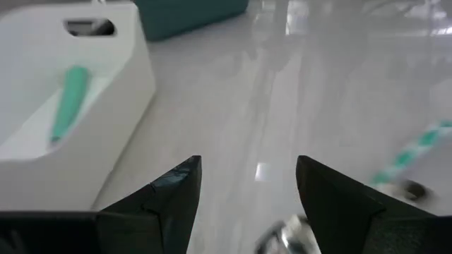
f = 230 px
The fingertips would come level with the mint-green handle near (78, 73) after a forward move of 6.4 in.
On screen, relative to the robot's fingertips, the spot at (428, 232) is lower.
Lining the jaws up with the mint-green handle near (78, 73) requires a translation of 7.0 in left and 1.1 in up.
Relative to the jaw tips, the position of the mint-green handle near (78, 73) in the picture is higher.
